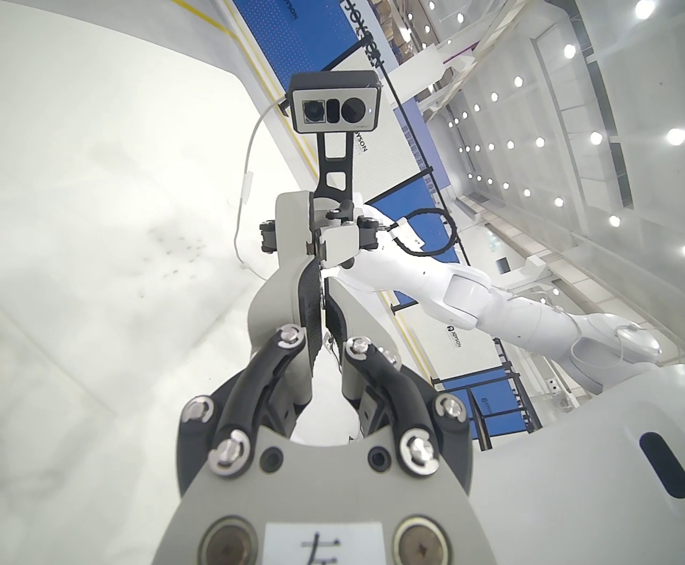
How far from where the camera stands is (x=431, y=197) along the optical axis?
9.136 ft

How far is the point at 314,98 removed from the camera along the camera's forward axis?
0.599 feet

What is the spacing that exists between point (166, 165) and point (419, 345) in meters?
3.89

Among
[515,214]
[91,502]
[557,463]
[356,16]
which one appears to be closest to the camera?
[91,502]

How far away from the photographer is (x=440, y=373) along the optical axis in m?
3.84

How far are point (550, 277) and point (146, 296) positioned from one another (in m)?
7.06

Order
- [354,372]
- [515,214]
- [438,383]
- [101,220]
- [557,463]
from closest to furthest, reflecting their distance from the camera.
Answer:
[354,372]
[101,220]
[557,463]
[438,383]
[515,214]

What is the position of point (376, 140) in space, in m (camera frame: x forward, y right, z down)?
(2.577, 0.445, -1.455)

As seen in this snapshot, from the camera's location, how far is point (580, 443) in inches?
11.19

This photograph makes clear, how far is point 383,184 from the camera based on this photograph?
2.80 m

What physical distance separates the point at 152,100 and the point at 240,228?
220mm

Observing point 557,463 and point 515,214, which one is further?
point 515,214

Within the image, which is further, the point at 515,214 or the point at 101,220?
the point at 515,214

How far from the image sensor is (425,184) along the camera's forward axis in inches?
107.61

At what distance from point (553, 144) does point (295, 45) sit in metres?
5.29

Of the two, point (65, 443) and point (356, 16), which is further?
point (356, 16)

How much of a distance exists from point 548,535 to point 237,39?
3663 millimetres

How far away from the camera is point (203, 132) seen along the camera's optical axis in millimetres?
437

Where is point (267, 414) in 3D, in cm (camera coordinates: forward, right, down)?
(7.5, -1.9, 3.9)

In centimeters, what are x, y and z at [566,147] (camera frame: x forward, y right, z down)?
(450.8, 442.2, -256.5)

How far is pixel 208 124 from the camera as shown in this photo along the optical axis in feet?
1.50

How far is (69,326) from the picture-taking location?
200mm

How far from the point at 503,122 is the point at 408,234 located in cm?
746.2
